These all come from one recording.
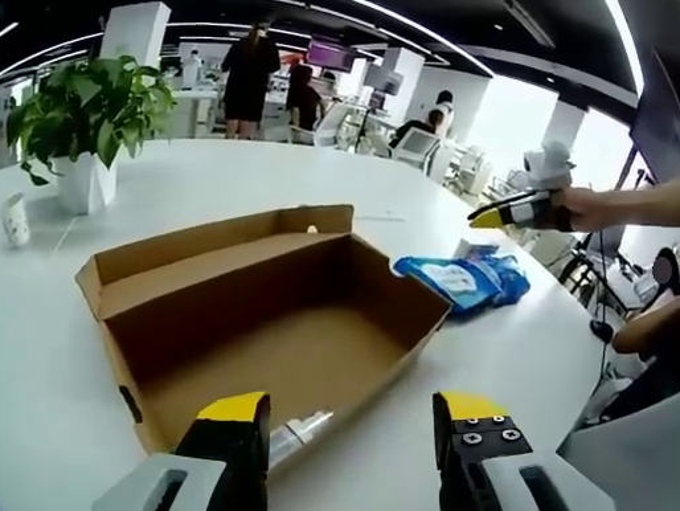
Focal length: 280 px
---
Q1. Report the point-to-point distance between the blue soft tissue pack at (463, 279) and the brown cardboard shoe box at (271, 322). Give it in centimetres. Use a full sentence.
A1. The direct distance between the blue soft tissue pack at (463, 279) and the brown cardboard shoe box at (271, 322) works out to 31.2 cm.

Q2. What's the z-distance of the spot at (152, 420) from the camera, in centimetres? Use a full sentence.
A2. From the lens, the spot at (152, 420) is about 17.1 cm away.

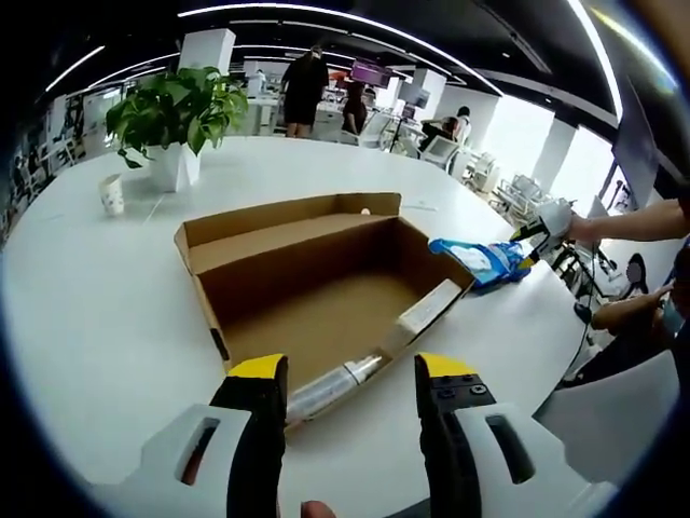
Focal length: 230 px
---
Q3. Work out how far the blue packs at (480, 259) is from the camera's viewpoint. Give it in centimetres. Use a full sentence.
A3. Seen from the camera, the blue packs at (480, 259) lie at a depth of 41.7 cm.

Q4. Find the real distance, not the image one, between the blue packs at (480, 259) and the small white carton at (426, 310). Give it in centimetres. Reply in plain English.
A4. Straight-line distance, the blue packs at (480, 259) to the small white carton at (426, 310): 25.6 cm.

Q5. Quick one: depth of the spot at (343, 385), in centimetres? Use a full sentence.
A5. From where the picture was taken, the spot at (343, 385) is about 19.0 cm away.

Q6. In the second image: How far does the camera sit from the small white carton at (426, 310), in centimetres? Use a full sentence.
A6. From the look of it, the small white carton at (426, 310) is 24.3 cm from the camera.

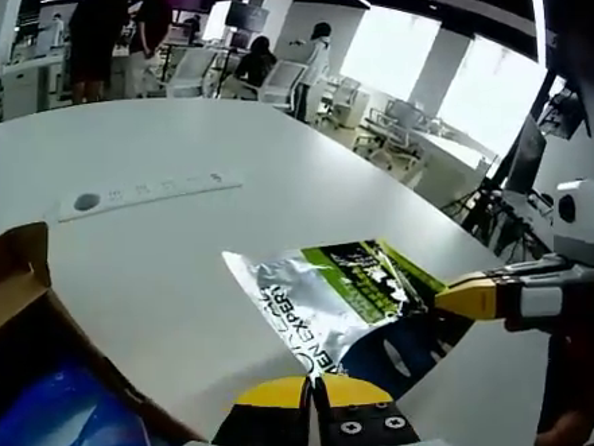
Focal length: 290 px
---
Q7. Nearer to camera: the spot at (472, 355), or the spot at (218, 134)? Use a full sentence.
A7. In the comparison between the spot at (472, 355) and the spot at (218, 134), the closer to the camera is the spot at (472, 355).

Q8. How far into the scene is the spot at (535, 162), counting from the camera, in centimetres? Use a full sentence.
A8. From the look of it, the spot at (535, 162) is 65.0 cm from the camera.

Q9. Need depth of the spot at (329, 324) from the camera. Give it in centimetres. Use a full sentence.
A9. From where the picture was taken, the spot at (329, 324) is about 15.1 cm away.

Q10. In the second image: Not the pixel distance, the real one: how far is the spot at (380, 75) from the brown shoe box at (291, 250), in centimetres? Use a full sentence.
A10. The spot at (380, 75) and the brown shoe box at (291, 250) are 362.0 cm apart.

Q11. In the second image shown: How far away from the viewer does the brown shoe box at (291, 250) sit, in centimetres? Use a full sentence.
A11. The distance from the camera to the brown shoe box at (291, 250) comes out to 24.0 cm.

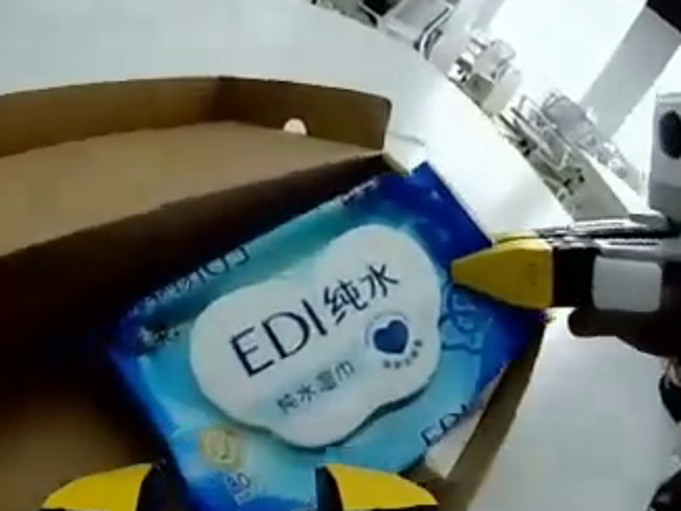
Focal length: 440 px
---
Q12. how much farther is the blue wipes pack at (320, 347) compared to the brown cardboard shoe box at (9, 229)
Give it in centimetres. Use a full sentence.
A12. The difference in camera distance, the blue wipes pack at (320, 347) minus the brown cardboard shoe box at (9, 229), is 4.9 cm.

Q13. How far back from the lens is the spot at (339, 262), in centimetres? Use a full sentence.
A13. Seen from the camera, the spot at (339, 262) lies at a depth of 18.3 cm.

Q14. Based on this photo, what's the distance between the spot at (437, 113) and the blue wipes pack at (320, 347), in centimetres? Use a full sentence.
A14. The blue wipes pack at (320, 347) lies at a distance from the spot at (437, 113) of about 69.8 cm.

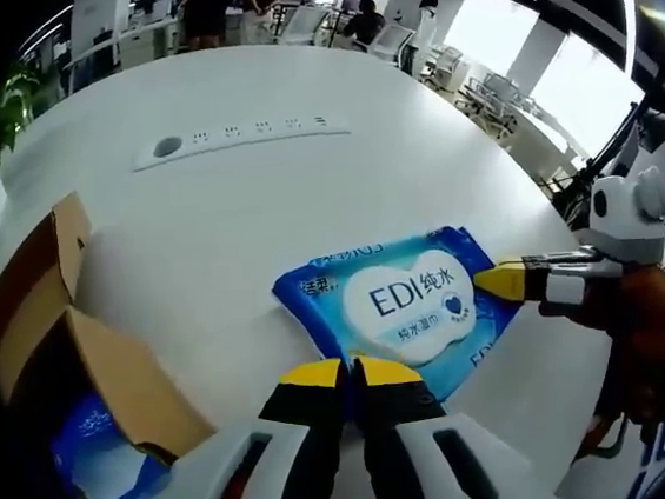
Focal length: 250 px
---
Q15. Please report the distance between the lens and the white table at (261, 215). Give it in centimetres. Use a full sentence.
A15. Relative to the camera, the white table at (261, 215) sits at a depth of 21.5 cm.

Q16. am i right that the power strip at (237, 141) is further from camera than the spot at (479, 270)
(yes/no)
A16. yes

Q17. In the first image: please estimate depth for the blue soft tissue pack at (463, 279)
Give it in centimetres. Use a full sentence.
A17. The range from the camera to the blue soft tissue pack at (463, 279) is 43.1 cm.

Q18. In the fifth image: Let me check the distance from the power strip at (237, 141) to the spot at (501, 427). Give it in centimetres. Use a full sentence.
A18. In the real scene, the power strip at (237, 141) and the spot at (501, 427) are separated by 41.7 cm, point to point.

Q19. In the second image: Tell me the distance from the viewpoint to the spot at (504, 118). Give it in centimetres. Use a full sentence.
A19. The camera depth at the spot at (504, 118) is 373.0 cm.

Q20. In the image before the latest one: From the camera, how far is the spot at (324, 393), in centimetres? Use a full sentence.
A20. The spot at (324, 393) has a depth from the camera of 15.9 cm.

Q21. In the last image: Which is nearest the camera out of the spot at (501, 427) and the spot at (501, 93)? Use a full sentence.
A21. Of the spot at (501, 427) and the spot at (501, 93), the camera is closer to the spot at (501, 427).

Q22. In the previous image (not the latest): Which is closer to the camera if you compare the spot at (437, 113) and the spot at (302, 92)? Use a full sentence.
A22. From the camera's viewpoint, the closer of the spot at (437, 113) and the spot at (302, 92) is the spot at (302, 92).

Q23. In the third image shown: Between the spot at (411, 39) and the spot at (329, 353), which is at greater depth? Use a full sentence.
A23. Of the spot at (411, 39) and the spot at (329, 353), the one with the larger depth is the spot at (411, 39).

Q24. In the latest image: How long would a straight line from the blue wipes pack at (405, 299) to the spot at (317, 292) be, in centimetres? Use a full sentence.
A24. The straight-line distance between the blue wipes pack at (405, 299) and the spot at (317, 292) is 5.7 cm.

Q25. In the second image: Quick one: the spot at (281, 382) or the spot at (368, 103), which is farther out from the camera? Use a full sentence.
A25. For the spot at (368, 103) versus the spot at (281, 382), the deeper object is the spot at (368, 103).

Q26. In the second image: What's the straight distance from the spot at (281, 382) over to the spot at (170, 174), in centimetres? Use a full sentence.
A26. The real-world distance between the spot at (281, 382) and the spot at (170, 174) is approximately 54.3 cm.

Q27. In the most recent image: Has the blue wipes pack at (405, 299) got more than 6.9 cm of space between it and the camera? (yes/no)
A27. yes

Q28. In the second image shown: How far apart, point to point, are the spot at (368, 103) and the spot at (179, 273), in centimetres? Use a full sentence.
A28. From the spot at (368, 103) to the spot at (179, 273) it is 366.0 cm.

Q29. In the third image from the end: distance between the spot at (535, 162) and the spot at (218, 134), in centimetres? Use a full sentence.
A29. The distance separating the spot at (535, 162) and the spot at (218, 134) is roughly 92.5 cm.

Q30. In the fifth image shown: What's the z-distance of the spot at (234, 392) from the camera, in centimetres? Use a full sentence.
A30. Relative to the camera, the spot at (234, 392) sits at a depth of 13.5 cm.

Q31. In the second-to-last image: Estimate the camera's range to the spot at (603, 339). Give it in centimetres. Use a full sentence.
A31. In camera coordinates, the spot at (603, 339) has a depth of 54.3 cm.

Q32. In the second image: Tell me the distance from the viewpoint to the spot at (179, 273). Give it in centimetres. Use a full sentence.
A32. The spot at (179, 273) lies at roughly 26.0 cm from the camera.

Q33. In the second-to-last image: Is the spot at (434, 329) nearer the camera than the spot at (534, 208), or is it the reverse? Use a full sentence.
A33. Of the spot at (434, 329) and the spot at (534, 208), the lower depth value goes to the spot at (434, 329).

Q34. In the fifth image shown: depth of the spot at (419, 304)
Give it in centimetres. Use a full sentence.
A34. Along the camera's viewing axis, the spot at (419, 304) is 15.3 cm out.

